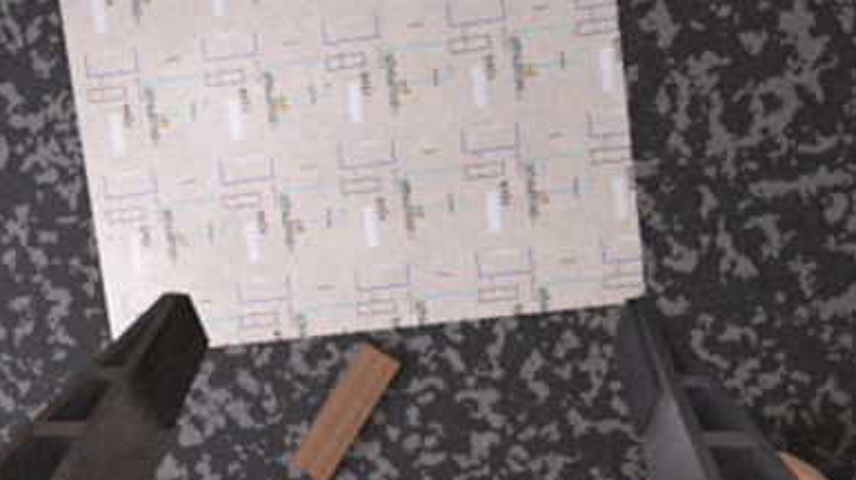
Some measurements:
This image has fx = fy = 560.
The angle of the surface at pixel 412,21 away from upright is 90 degrees.
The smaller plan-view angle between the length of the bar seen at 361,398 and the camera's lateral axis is 58 degrees.
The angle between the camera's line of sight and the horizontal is 83 degrees.
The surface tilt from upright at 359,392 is 90 degrees.
